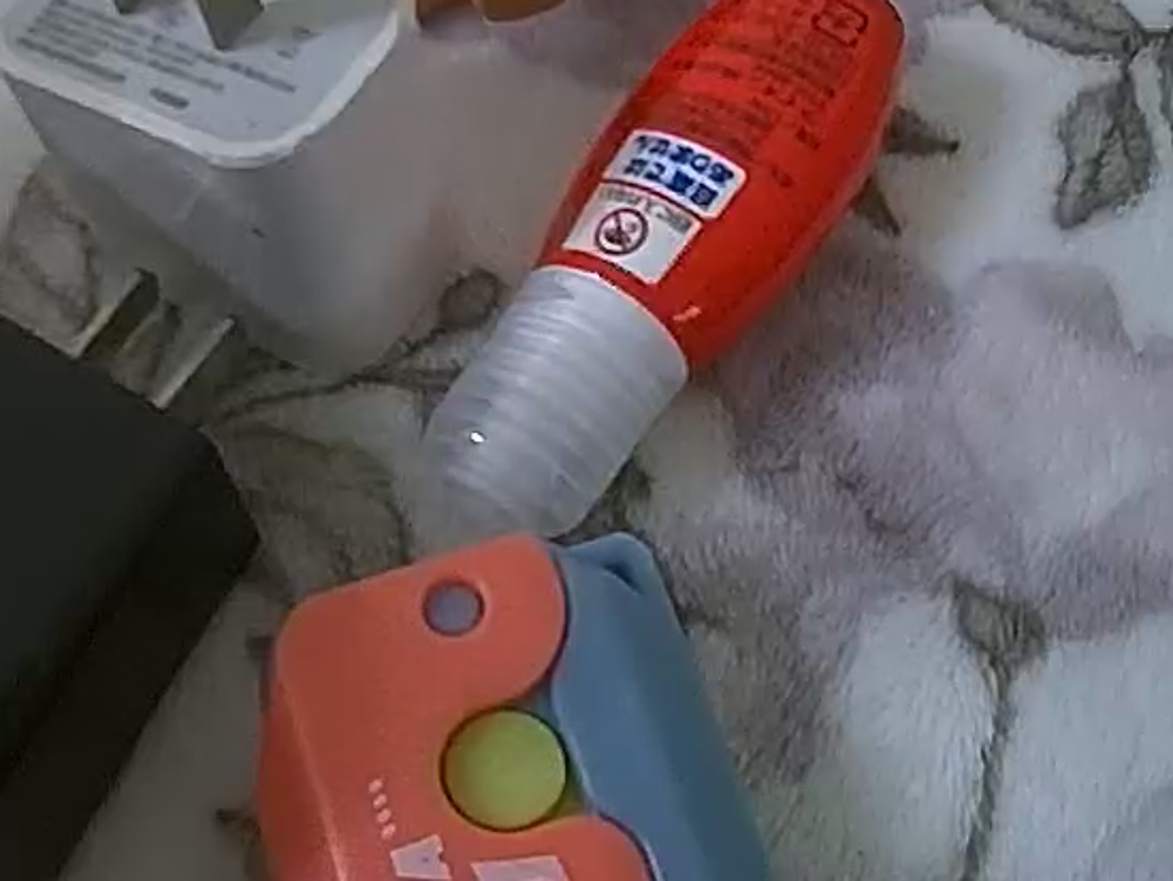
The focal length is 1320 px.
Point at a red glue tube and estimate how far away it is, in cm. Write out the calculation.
Pixel: (749, 131)
Opposite edges: (565, 199), (742, 330)
Apparent size = √((742 − 565)² + (330 − 199)²) = 220 px
Actual size ≈ 2.3 cm
Depth = focal length × actual size / apparent size = 1320 × 2.3 / 220 = 13.8 cm
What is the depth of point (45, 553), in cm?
11.0
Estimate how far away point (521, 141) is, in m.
0.155
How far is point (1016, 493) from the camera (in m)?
0.137
